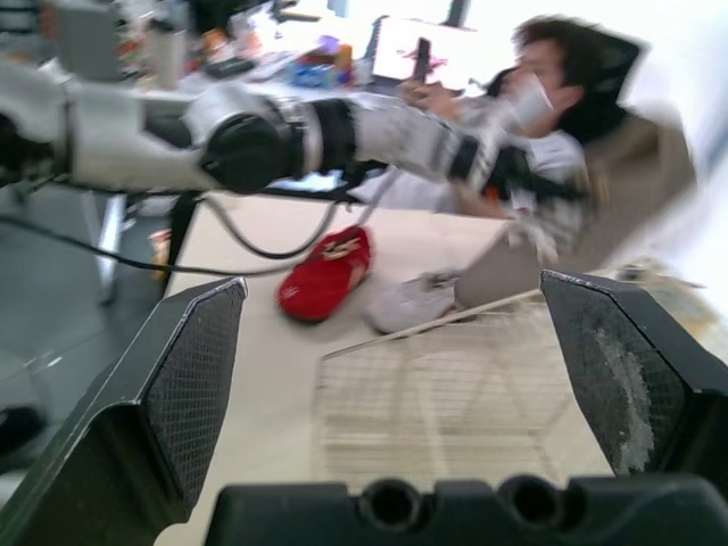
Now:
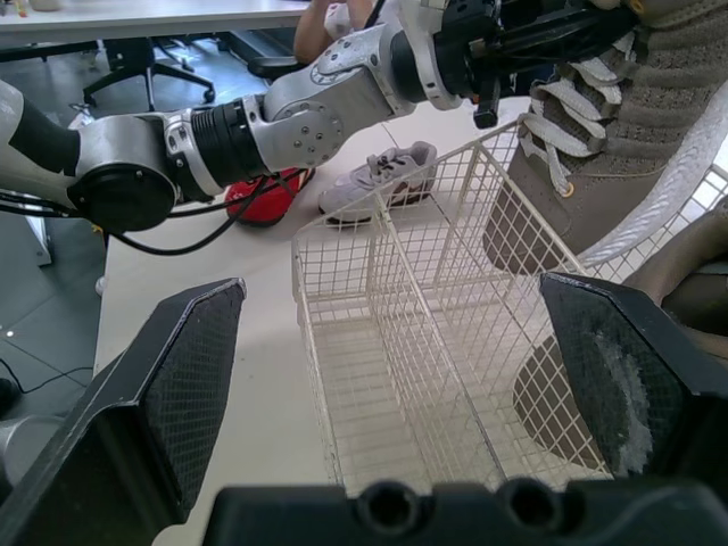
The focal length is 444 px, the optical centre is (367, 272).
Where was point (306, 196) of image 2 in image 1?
[355, 300]
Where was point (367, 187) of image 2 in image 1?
[415, 302]
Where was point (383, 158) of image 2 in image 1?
[436, 276]
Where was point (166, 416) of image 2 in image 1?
on the gripper
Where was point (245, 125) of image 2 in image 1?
moved
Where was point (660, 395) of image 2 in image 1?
on the gripper
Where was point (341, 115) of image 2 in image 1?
moved
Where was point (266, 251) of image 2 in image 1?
[304, 350]
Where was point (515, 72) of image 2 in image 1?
moved
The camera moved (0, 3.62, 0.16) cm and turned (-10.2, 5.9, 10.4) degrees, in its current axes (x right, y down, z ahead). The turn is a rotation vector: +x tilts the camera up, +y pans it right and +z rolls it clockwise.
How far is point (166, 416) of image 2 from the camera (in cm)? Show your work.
Same point in image 1: it moves with the camera, so can't triangulate
Estimated depth ≈ 6.4 cm
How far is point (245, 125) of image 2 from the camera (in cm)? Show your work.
Same point in image 1: it moved, so can't triangulate
Estimated depth ≈ 29.5 cm
